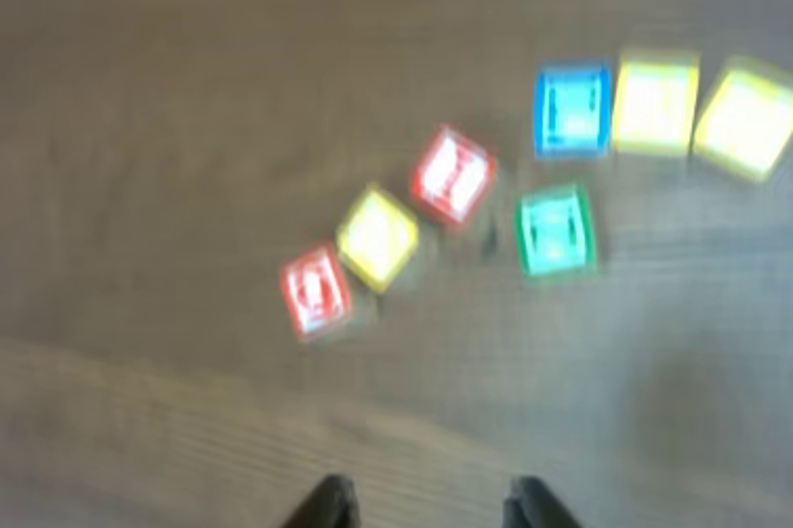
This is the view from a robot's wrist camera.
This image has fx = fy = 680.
(1) Compared with the green-faced block near <556, 240>, does the yellow block near <758, 104> have more room between it and the photo's top edge?
Solution: no
(2) If the aim is to nudge the green-faced block near <556, 240> so it ends up nearer the yellow block near <758, 104>, should the gripper contact the green-faced block near <556, 240> on its left or right side from the camera's perspective?
Solution: left
(3) Counting items across the picture from one side, which side, left or right, should you count from for the green-faced block near <556, 240> to be counted before the yellow block near <758, 104>?
Solution: left
(4) Suppose the photo is turned upside down. Does the blue-faced block near <571, 87> end up nearer the top than the green-faced block near <556, 240>?
Solution: no
(5) Someone sees this photo reflected in a mirror. Which half, left or right, should they look at to find the blue-faced block near <571, 87>?
Solution: left
